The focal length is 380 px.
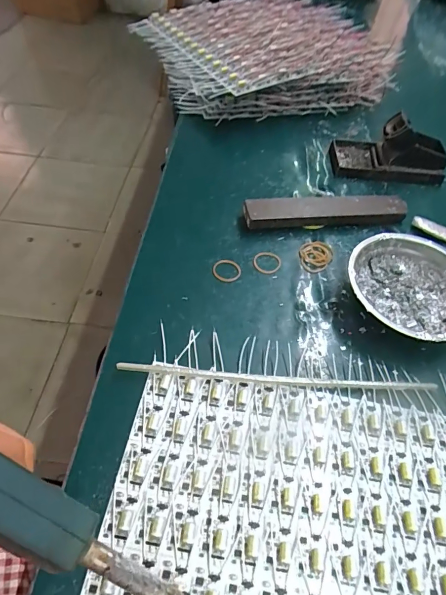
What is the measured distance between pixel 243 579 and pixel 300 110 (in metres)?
0.62

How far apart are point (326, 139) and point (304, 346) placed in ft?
1.22

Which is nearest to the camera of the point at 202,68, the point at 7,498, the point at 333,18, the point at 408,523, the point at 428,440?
the point at 7,498

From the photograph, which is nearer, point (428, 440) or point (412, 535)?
point (412, 535)

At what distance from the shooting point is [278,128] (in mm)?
588

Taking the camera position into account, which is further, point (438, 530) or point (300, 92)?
point (300, 92)

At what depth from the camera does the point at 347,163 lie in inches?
20.92

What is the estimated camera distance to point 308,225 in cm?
45.6

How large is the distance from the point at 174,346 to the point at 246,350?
0.07 meters

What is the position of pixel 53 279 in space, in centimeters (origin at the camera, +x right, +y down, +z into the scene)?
(-67.0, -7.0, 152.5)

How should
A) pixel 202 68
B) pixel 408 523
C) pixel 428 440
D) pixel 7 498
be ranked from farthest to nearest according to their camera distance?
pixel 202 68 > pixel 428 440 > pixel 408 523 > pixel 7 498

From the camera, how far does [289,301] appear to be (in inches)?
15.52

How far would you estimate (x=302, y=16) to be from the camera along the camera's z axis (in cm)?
66.7

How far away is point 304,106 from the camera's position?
61.0 cm

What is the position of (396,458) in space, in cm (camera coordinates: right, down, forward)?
(13.9, 13.0, 30.5)

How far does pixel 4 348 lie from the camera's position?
1139 millimetres

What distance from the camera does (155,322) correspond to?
369mm

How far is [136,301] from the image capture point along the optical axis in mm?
387

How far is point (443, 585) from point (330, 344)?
7.54 inches

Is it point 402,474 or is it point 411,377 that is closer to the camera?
point 402,474

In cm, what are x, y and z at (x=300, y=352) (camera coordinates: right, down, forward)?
(7.3, 5.2, 35.6)

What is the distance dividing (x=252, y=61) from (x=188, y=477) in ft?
1.83
